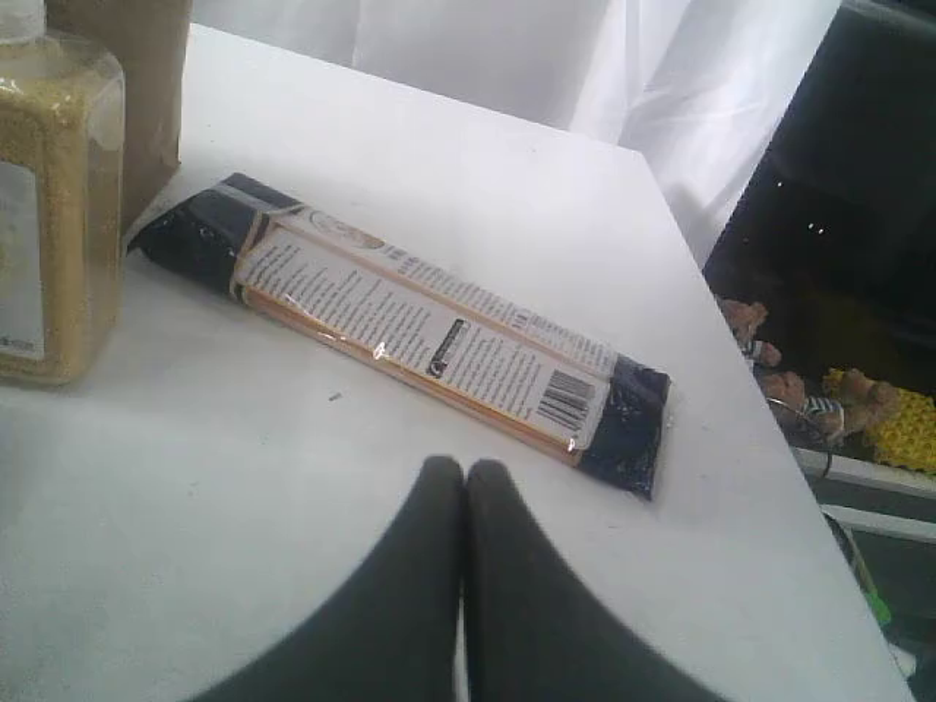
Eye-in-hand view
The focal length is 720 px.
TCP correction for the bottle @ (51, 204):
Left 144 millimetres, up 21 millimetres
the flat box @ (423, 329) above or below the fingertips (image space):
Above
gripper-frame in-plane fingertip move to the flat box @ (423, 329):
Left 19 millimetres, down 63 millimetres
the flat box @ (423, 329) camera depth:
375 millimetres
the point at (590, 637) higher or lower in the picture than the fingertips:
Lower
